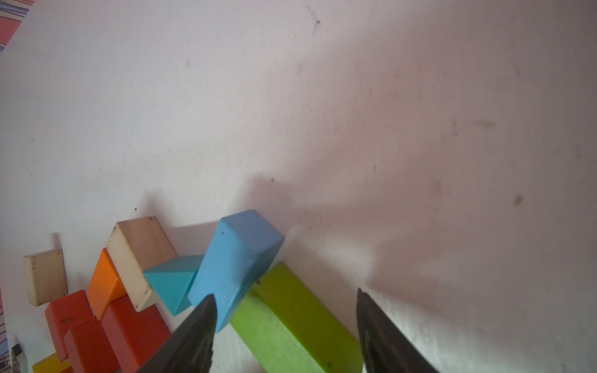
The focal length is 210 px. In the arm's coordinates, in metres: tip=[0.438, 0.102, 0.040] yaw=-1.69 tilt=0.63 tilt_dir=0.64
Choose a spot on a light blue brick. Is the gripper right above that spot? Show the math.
Light blue brick: at (236, 258)
Going straight down, the gripper lands at: (313, 278)
Error right in the image ≈ -0.032 m
Error up in the image ≈ 0.014 m
Image right, in the arm's axes = (cos(yaw), sin(yaw)) = (cos(-1.69), sin(-1.69)) = (-0.119, -0.993)
Image up, in the arm's axes = (-sin(yaw), cos(yaw)) = (0.993, -0.119)
Move = error right × image right + error up × image up = -0.032 × (-0.119, -0.993) + 0.014 × (0.993, -0.119) = (0.018, 0.030) m
New position = tip + move = (0.438, 0.102) + (0.018, 0.030) = (0.456, 0.132) m
Distance to move = √(0.018² + 0.030²) = 0.035 m
Lined up (within 0.02 m)? 0.035 ≥ 0.02, so no
